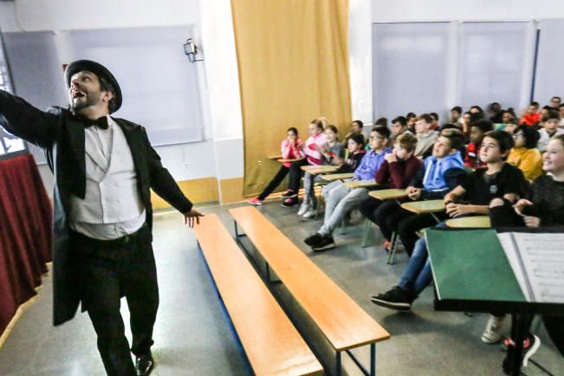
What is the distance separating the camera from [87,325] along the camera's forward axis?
2.59 metres

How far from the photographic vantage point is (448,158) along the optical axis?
3.20m

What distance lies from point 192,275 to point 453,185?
2.20 metres

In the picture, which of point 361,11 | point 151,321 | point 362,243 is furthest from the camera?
point 361,11

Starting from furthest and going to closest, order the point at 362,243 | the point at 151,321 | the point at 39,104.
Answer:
the point at 39,104
the point at 362,243
the point at 151,321

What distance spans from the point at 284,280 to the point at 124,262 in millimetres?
984

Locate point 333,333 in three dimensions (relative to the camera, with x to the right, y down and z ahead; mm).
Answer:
(235, 661, 1781)

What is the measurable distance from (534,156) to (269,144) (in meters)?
3.31

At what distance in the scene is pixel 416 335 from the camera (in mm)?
2292

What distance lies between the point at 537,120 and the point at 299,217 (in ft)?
14.6

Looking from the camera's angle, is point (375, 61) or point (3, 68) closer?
point (3, 68)

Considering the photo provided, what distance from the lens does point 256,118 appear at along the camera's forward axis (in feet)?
18.9

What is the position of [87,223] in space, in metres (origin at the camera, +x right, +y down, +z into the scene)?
(-0.76, 0.15, 1.57)

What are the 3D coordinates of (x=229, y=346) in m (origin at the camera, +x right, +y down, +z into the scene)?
(-0.31, 0.93, 2.28)

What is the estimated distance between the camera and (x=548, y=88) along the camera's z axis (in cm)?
756

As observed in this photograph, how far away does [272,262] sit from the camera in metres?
2.62

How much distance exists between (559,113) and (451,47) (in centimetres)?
192

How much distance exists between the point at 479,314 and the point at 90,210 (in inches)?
91.1

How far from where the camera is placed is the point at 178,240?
14.1 ft

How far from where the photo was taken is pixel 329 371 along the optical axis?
1.99m

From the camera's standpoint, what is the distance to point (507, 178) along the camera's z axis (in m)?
2.68

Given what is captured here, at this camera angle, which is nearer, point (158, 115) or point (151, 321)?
point (151, 321)

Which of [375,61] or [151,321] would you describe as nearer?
[151,321]
